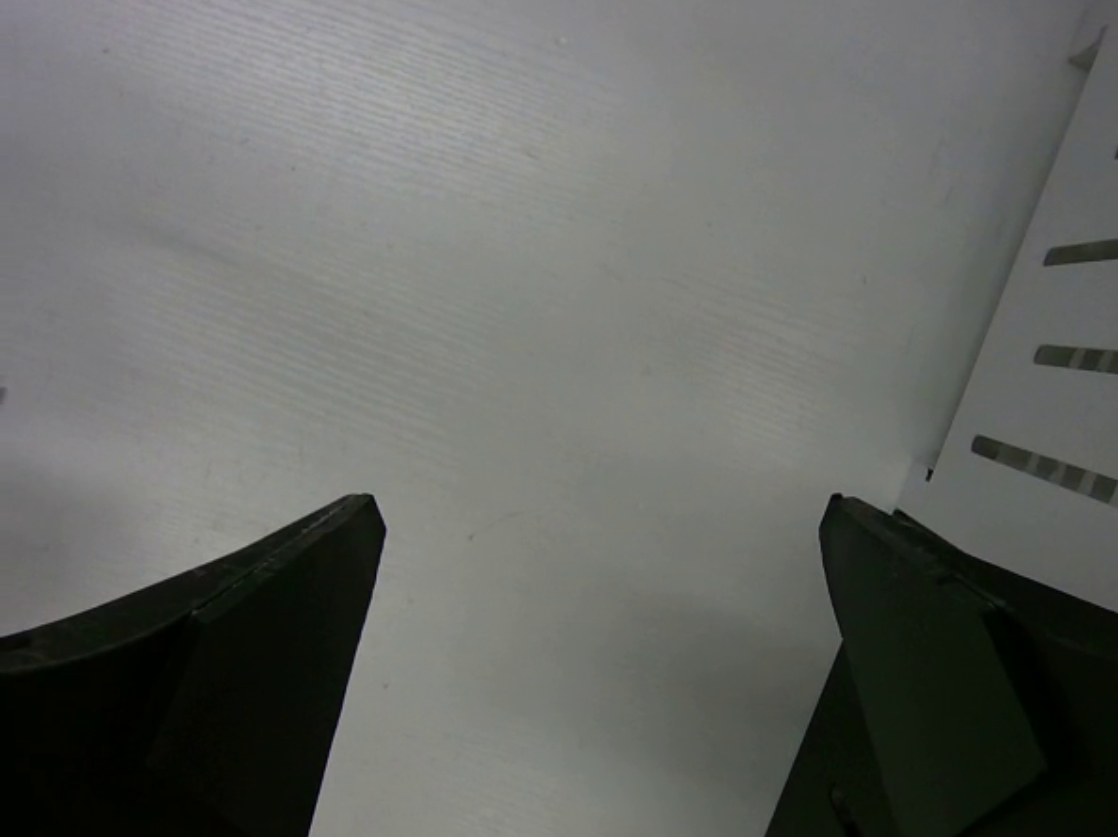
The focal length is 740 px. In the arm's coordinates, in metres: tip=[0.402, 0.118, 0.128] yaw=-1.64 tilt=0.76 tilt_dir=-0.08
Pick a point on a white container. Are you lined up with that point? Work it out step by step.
White container: at (1111, 356)
Spot straight below the gripper: (599, 431)
Offset right in the picture ≈ 0.132 m
Offset up in the picture ≈ 0.029 m
Picture right, in the arm's axes = (cos(yaw), sin(yaw)) = (cos(-1.64), sin(-1.64)) = (-0.069, -0.998)
Picture up, in the arm's axes = (-sin(yaw), cos(yaw)) = (0.998, -0.069)
Move = offset right · picture right + offset up · picture up = 0.132 · (-0.069, -0.998) + 0.029 · (0.998, -0.069) = (0.020, -0.134) m
New position = tip + move = (0.402, 0.118) + (0.020, -0.134) = (0.422, -0.016) m
Length of the move = √(0.020² + (-0.134)²) = 0.135 m
Lined up (within 0.02 m)? 0.135 ≥ 0.02, so no
